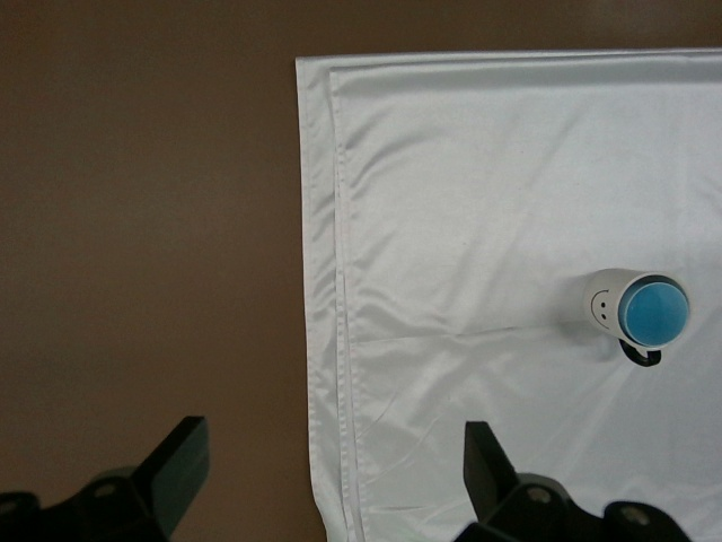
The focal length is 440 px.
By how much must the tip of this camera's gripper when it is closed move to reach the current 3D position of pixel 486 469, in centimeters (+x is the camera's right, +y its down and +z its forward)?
(4.4, -0.9, -4.4)

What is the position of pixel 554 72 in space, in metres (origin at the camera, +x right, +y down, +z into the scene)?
(0.245, -0.262, 0.560)

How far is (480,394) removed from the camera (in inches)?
23.79

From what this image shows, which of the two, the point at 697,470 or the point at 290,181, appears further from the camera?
the point at 697,470

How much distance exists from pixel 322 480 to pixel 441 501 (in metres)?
0.173

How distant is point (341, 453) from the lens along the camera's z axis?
1.981 feet

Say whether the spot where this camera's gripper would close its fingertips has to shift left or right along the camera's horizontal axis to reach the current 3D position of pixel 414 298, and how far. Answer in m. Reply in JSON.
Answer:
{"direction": "right", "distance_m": 0.077}

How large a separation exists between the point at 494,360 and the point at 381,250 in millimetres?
217

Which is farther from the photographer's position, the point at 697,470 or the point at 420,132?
the point at 697,470

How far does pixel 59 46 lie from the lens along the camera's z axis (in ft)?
1.792

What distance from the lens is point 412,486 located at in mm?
615

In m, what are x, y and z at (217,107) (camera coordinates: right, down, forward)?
(-0.189, -0.216, 0.559)

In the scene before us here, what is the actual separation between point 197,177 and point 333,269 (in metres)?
0.213

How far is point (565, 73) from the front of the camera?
560 millimetres

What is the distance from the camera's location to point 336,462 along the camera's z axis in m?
0.609

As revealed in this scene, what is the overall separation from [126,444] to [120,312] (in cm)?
18.6

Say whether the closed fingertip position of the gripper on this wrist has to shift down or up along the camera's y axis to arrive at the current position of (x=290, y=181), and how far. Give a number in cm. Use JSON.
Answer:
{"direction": "up", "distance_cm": 18.6}

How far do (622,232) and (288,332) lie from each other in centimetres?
47.0

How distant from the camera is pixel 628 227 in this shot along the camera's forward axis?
58.4 centimetres

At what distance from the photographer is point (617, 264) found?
0.590 meters

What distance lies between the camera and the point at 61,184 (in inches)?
22.22

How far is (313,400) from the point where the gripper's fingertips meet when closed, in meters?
0.453

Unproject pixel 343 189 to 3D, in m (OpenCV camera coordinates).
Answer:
(-0.027, -0.113, 0.570)

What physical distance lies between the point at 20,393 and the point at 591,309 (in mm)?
773
